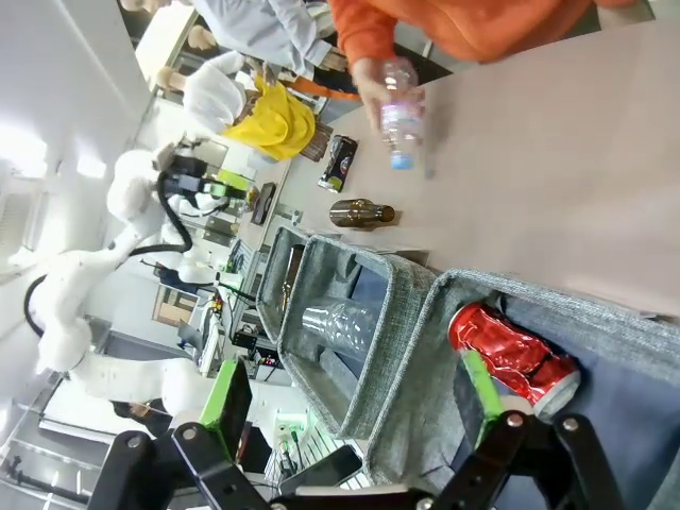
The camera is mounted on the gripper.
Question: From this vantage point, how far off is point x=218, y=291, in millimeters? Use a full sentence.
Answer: Measured from the camera, point x=218, y=291 is 2451 millimeters away.

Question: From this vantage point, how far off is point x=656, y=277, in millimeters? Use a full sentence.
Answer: Measured from the camera, point x=656, y=277 is 225 millimeters away.

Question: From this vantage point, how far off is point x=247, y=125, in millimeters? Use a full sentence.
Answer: Measured from the camera, point x=247, y=125 is 2309 millimeters away.

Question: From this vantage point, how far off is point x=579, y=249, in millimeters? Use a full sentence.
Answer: Measured from the camera, point x=579, y=249 is 301 millimeters away.

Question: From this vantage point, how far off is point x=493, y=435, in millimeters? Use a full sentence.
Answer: Measured from the camera, point x=493, y=435 is 99 millimeters away.

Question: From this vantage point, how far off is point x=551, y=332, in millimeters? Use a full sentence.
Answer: Measured from the camera, point x=551, y=332 is 288 millimeters away.

